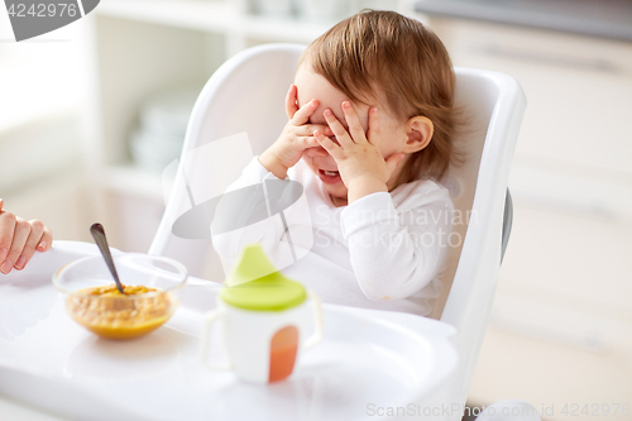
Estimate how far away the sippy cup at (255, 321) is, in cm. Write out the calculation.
Edge pixels: (268, 258), (207, 365)
True size across the view ≈ 10.1 cm
Size in the image = √((268 − 207)² + (365 − 258)²) = 123 px
Focal length ≈ 1700 px
Depth = focal length × true size ÷ size in the image = 1700 × 10.1 ÷ 123 = 139.6 cm
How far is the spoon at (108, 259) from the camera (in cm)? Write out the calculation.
Edge pixels: (94, 223), (122, 294)
True size across the view ≈ 7.0 cm
Size in the image = √((122 − 94)² + (294 − 223)²) = 76 px
Depth = focal length × true size ÷ size in the image = 1700 × 7.0 ÷ 76 = 156.6 cm
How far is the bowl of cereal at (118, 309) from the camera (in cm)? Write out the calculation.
Edge pixels: (52, 278), (187, 277)
True size across the view ≈ 11.8 cm
Size in the image = √((187 − 52)² + (278 − 277)²) = 135 px
Depth = focal length × true size ÷ size in the image = 1700 × 11.8 ÷ 135 = 148.6 cm
